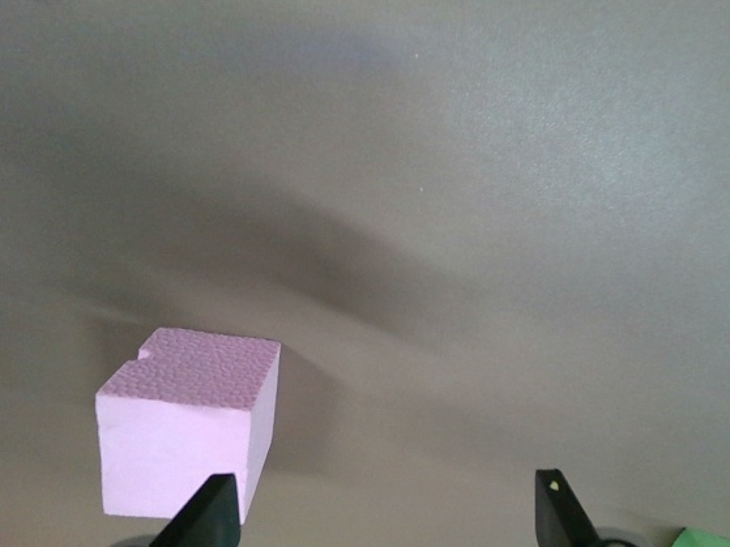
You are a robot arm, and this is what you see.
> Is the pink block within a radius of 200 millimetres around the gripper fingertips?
yes
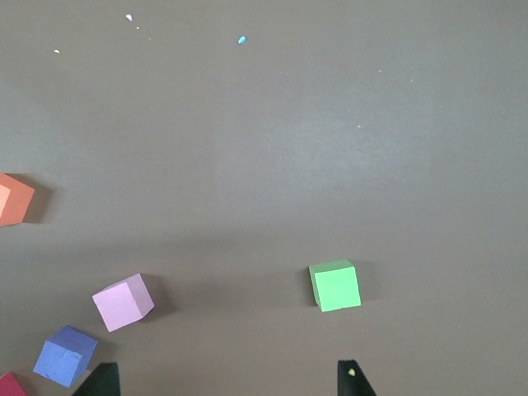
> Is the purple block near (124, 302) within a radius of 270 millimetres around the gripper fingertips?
no
